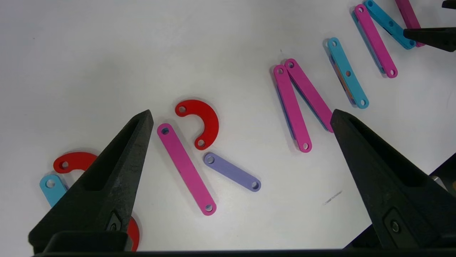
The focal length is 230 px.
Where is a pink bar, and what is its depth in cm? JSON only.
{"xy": [165, 131], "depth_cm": 29.3}
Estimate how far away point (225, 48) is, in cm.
32.1
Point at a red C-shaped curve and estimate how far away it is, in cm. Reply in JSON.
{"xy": [189, 107], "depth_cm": 30.0}
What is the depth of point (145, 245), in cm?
28.3
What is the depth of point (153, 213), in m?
0.29
